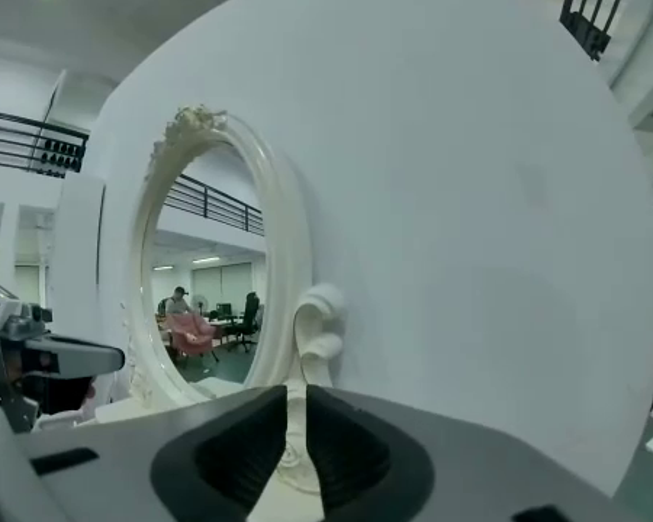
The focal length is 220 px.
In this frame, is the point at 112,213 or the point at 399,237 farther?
the point at 112,213

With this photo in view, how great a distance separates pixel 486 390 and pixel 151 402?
72.5 cm

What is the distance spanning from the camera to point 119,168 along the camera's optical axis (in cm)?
78.8

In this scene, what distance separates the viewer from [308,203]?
0.33 metres

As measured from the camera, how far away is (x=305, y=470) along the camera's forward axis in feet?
0.80

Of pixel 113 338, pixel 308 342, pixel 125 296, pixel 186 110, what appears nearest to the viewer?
pixel 308 342

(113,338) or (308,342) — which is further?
(113,338)

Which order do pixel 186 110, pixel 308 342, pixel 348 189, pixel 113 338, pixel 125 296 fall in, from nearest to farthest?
pixel 308 342, pixel 348 189, pixel 186 110, pixel 125 296, pixel 113 338

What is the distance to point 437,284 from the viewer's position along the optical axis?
10.02 inches

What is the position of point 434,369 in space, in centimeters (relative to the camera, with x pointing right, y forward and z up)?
(13.8, 24.4, -13.1)

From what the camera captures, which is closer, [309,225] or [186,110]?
[309,225]

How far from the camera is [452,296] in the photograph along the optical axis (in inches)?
9.75

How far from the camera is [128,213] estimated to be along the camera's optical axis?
2.189 ft

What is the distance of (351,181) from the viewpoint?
30.4 centimetres

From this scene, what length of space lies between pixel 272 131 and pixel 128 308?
0.57 metres

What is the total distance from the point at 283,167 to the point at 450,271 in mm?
265

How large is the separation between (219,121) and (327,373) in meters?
0.47

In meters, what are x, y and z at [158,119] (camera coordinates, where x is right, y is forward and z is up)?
(-0.618, 0.624, 0.564)

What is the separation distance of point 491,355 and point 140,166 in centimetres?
114.4

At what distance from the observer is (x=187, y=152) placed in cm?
42.9

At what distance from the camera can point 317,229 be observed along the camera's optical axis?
31.7cm

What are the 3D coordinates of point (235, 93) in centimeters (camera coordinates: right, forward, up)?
(-19.2, 41.0, 38.7)

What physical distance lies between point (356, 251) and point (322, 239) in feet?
0.17
